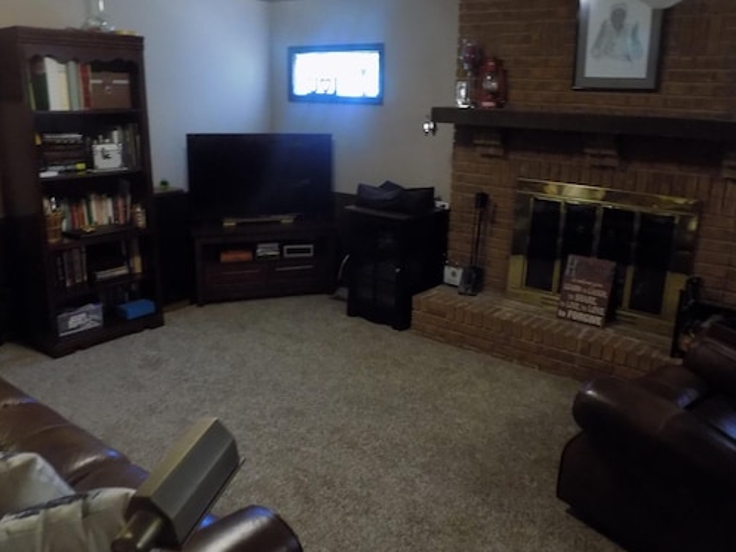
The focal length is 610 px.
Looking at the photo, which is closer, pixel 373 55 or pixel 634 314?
pixel 634 314

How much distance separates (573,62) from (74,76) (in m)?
2.95

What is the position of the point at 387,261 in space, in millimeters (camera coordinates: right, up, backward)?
(132, 102, -4173)

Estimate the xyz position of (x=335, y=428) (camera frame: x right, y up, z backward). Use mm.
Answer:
(-154, -725, -2934)

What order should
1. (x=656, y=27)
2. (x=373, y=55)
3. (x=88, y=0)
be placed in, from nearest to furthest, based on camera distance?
(x=656, y=27)
(x=88, y=0)
(x=373, y=55)

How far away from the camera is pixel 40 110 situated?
3.43m

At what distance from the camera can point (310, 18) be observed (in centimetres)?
493

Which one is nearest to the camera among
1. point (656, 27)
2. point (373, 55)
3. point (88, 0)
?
point (656, 27)

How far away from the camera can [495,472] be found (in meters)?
2.60

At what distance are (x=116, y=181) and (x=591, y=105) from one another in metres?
3.09

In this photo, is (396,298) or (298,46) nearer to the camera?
(396,298)

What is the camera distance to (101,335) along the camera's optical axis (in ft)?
12.7

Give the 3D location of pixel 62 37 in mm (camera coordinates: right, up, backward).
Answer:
(-1696, 1327, -3390)

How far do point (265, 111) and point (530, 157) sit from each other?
250 cm

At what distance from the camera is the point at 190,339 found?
3.98 meters

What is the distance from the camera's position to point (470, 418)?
304cm

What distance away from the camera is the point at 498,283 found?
13.8 feet

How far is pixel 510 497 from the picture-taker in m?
2.45

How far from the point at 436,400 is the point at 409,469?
0.66 m

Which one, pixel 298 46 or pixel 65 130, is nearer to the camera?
pixel 65 130

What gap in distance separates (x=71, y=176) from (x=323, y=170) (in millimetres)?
1890

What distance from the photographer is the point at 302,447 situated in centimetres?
277

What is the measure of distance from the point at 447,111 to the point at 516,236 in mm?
932
